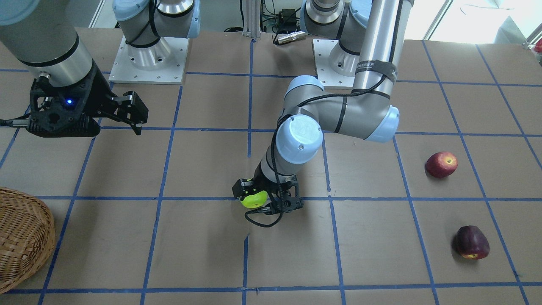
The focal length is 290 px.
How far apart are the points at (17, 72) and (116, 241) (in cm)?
77.0
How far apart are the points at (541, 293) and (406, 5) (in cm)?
80.7
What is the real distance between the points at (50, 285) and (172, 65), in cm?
76.6
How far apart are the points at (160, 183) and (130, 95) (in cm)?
44.2
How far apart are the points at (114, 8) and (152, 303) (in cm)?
84.3
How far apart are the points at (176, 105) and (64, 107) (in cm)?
58.1
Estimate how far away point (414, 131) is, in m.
1.000
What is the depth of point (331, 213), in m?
0.840
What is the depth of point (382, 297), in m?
0.741
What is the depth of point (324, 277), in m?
0.756
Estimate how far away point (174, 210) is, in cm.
83.0
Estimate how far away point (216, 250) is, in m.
0.775
